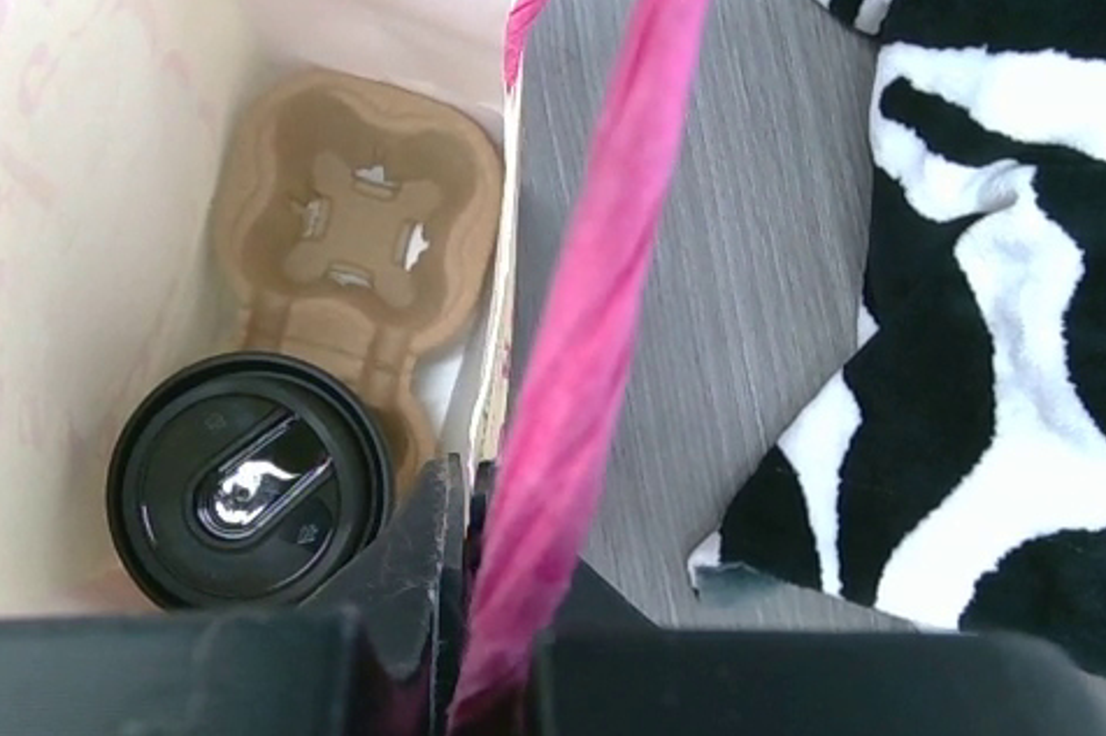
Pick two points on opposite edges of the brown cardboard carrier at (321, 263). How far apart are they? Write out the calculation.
Real size ≈ 10.7 cm
Opposite edges: (213, 231), (478, 310)
Size in the image = sqrt((478 - 213)^2 + (310 - 231)^2) = 277 px
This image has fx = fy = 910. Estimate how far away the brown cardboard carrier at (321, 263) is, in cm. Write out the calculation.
Distance from the camera = focal length * real size / size in the image = 910 * 10.7 / 277 = 35.2 cm
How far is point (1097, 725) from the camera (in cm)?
3.3
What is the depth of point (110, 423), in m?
0.300
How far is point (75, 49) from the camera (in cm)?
24.1
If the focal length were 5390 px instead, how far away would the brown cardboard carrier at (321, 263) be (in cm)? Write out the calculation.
Distance from the camera = focal length * real size / size in the image = 5390 * 10.7 / 277 = 208.2 cm
